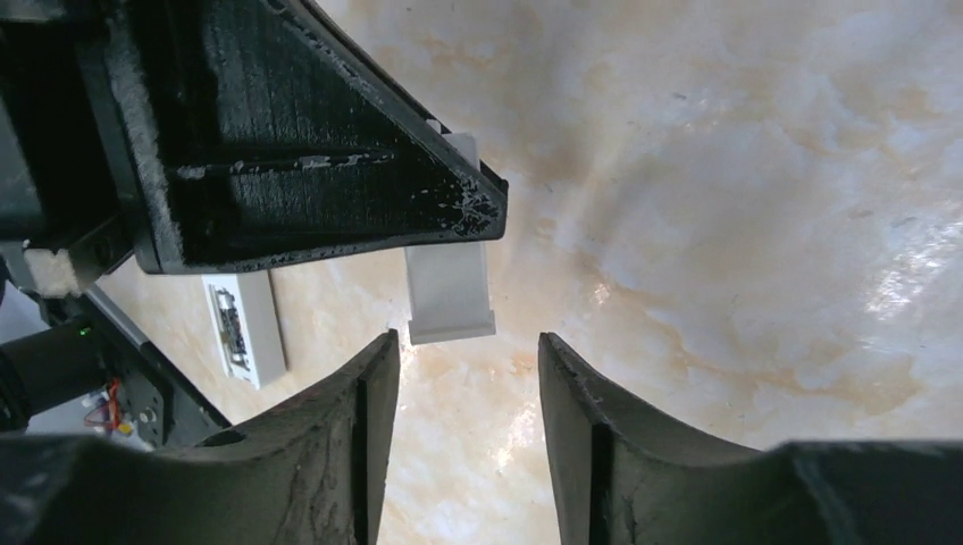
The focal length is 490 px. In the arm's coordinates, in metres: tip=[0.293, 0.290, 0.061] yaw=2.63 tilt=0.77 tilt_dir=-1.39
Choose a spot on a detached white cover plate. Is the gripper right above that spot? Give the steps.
Detached white cover plate: pixel (452, 315)
Spot straight below the gripper: (472, 341)
Offset right in the picture ~ -0.005 m
Offset up in the picture ~ 0.009 m
Picture right, in the arm's axes = (cos(yaw), sin(yaw)) = (cos(2.63), sin(2.63)) = (-0.872, 0.490)
Picture up, in the arm's axes = (-sin(yaw), cos(yaw)) = (-0.490, -0.872)
Move = offset right * picture right + offset up * picture up = -0.005 * (-0.872, 0.490) + 0.009 * (-0.490, -0.872) = (0.000, -0.010) m
Target = tip + move = (0.293, 0.290) + (0.000, -0.010) = (0.293, 0.280) m
Distance to move = sqrt(0.000**2 + (-0.010)**2) = 0.010 m
Lined up (within 0.02 m)? 0.010 < 0.02, so yes
